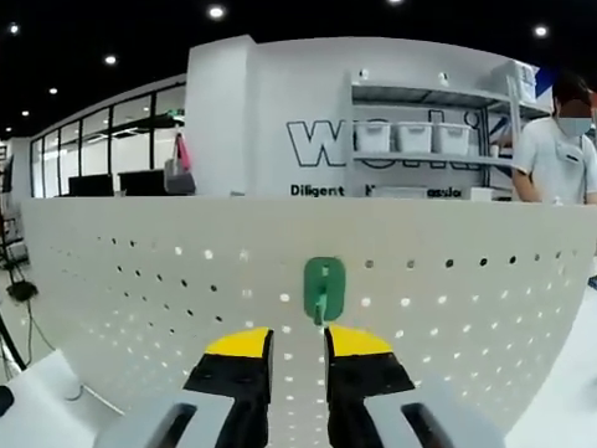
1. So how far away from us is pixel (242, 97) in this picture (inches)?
88.8 inches
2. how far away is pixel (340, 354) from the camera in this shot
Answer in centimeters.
8.6 centimeters
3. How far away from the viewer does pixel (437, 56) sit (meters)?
2.074 meters
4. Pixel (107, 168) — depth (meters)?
3.516 meters
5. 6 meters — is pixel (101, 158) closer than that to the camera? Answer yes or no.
yes
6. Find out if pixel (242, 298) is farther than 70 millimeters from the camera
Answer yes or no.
yes
